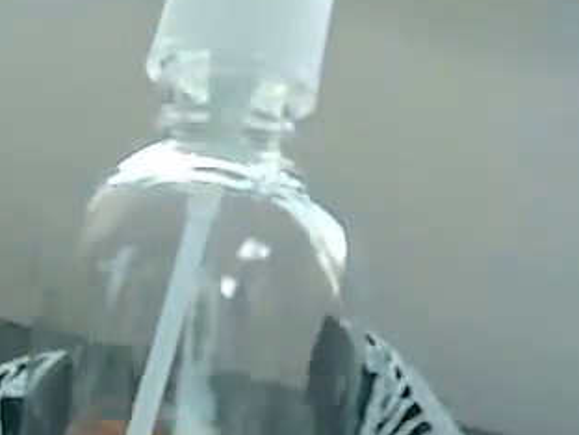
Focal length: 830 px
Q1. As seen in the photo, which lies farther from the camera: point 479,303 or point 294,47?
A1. Point 479,303.

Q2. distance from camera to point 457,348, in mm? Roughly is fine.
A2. Point 457,348 sits about 456 millimeters away.

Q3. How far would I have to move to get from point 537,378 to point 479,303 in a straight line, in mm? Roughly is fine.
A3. Around 52 millimeters.

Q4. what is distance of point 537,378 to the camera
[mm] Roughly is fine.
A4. Roughly 459 millimeters from the viewpoint.

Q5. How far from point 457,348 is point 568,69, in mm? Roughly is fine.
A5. It comes to 153 millimeters.

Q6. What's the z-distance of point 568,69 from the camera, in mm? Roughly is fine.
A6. It's 408 millimeters away.

